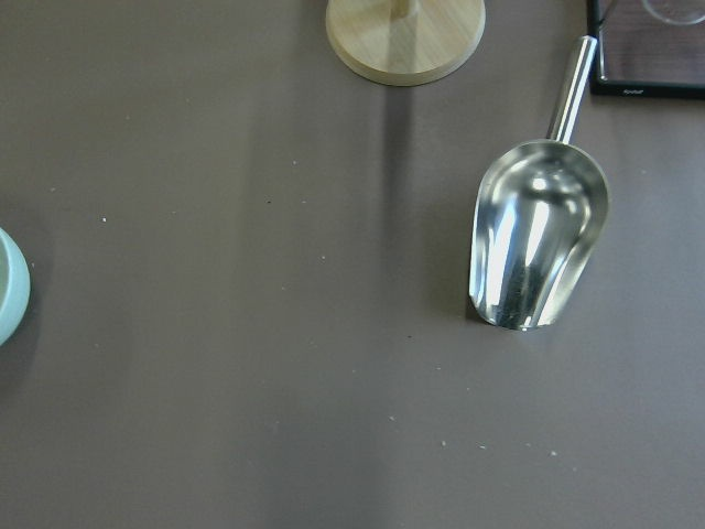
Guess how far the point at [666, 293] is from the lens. 15.8 inches
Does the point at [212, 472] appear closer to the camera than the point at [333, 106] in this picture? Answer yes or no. Yes
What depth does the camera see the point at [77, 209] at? 18.0 inches
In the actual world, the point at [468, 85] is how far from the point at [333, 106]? 4.9 inches
